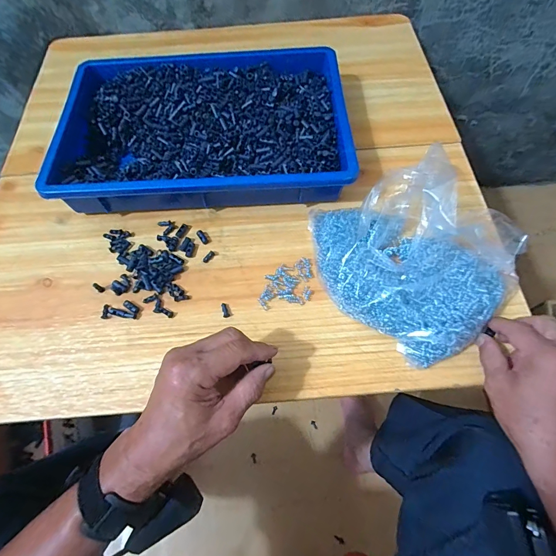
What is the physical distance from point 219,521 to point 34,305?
62.3 centimetres

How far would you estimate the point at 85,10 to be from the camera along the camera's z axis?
576 mm

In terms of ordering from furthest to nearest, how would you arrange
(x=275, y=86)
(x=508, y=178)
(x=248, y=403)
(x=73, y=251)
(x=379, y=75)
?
(x=508, y=178), (x=379, y=75), (x=275, y=86), (x=73, y=251), (x=248, y=403)

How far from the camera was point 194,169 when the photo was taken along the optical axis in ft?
1.330

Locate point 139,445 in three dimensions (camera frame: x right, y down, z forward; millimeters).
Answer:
(-110, 133, 269)

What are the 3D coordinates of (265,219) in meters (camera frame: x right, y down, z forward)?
(-0.016, -0.076, 0.437)

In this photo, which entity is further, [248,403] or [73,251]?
[73,251]

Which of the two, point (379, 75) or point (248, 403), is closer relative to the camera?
point (248, 403)

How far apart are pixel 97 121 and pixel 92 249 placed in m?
0.186

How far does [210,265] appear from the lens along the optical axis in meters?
0.404

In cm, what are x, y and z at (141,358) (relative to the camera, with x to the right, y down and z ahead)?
(-14.8, 8.7, 36.6)

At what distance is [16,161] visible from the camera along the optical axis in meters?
0.484

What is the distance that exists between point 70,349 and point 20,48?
62.1cm

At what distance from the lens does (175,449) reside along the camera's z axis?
0.853ft

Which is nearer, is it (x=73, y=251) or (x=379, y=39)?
(x=73, y=251)

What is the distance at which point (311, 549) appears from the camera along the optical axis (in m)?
0.715

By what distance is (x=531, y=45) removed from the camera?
0.695 m

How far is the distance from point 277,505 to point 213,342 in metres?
0.649

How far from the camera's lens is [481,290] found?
1.105 ft

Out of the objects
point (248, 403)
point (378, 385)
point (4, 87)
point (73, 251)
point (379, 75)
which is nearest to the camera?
point (248, 403)

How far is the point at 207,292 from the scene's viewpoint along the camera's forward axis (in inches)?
15.35

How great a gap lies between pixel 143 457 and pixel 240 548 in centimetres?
62.1

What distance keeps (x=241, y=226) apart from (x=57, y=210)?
0.249 meters
